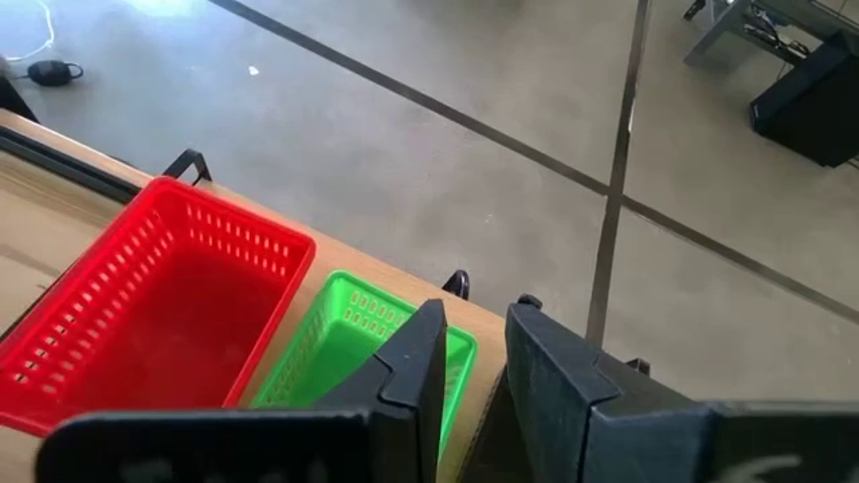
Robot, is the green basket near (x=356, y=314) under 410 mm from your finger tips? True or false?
true
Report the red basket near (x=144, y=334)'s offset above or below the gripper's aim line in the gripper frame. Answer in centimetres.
down: 11 cm
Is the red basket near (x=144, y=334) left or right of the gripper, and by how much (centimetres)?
left: 21 cm
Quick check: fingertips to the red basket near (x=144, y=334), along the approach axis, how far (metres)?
0.16 m
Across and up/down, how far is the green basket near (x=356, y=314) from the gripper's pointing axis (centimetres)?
left: 7 cm and down: 11 cm
